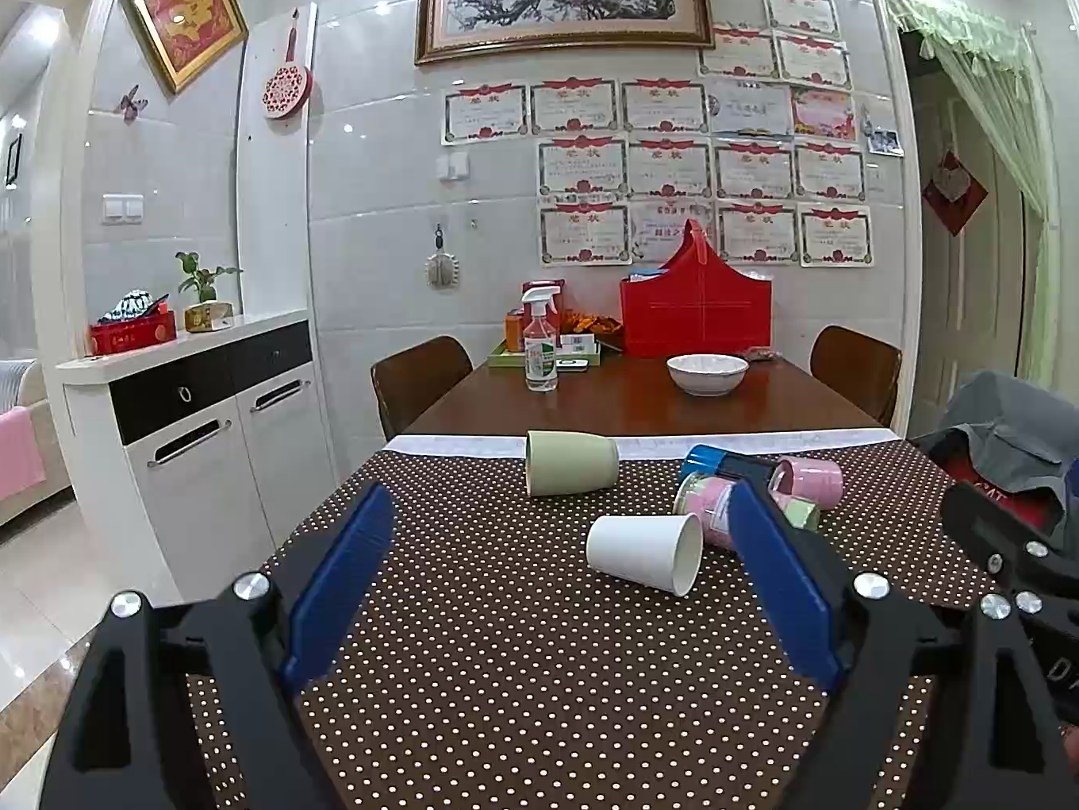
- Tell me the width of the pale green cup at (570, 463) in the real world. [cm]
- Probably around 7.7 cm.
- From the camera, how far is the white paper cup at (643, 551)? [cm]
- 37.8 cm from the camera.
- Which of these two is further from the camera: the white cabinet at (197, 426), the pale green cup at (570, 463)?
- My answer is the white cabinet.
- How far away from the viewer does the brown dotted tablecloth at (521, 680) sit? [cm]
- Looks like 29.7 cm.
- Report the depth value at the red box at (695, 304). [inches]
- Approximately 50.3 in.
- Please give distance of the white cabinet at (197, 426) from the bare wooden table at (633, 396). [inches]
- My estimate is 43.5 in.
